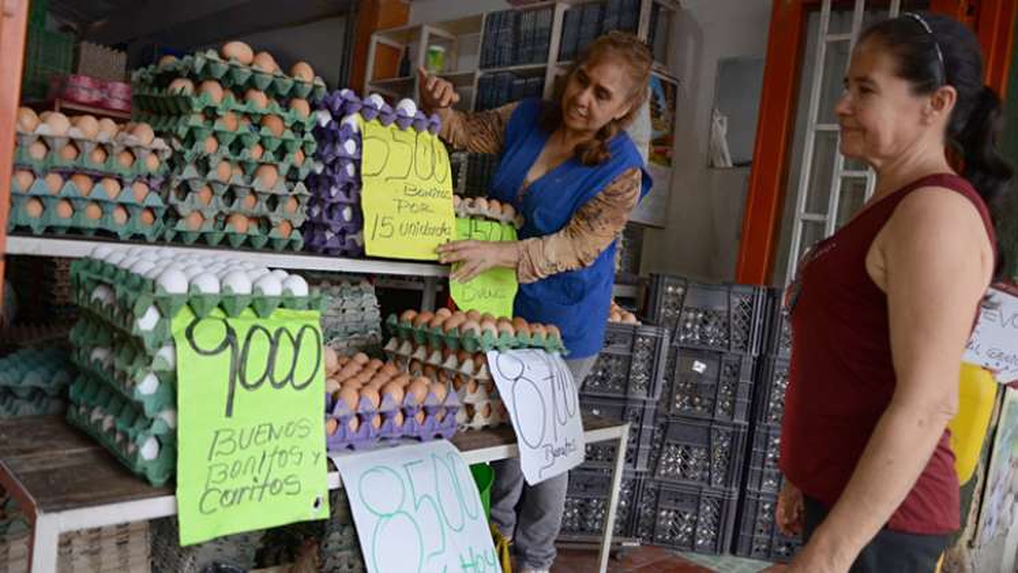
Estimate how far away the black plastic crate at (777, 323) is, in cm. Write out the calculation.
Endpoints: (777, 287), (777, 357)
Real span ≈ 30.1 cm
Apparent span = 357 - 287 = 70 px
Focal length ≈ 780 px
Depth = focal length * real span / apparent span = 780 * 30.1 / 70 = 335.4 cm
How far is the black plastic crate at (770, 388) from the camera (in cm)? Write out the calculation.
Endpoints: (775, 356), (765, 426)
Real span ≈ 30.6 cm
Apparent span = sqrt((775 - 765)^2 + (426 - 356)^2) = 71 px
Depth = focal length * real span / apparent span = 780 * 30.6 / 71 = 336.2 cm
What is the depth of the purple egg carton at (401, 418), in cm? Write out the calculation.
Endpoints: (327, 424), (459, 415)
Real span ≈ 25.6 cm
Apparent span = sqrt((459 - 327)^2 + (424 - 415)^2) = 132 px
Depth = focal length * real span / apparent span = 780 * 25.6 / 132 = 151.3 cm
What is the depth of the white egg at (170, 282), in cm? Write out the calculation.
Endpoints: (155, 281), (188, 281)
Real span ≈ 4.9 cm
Apparent span = 188 - 155 = 33 px
Depth = focal length * real span / apparent span = 780 * 4.9 / 33 = 115.8 cm
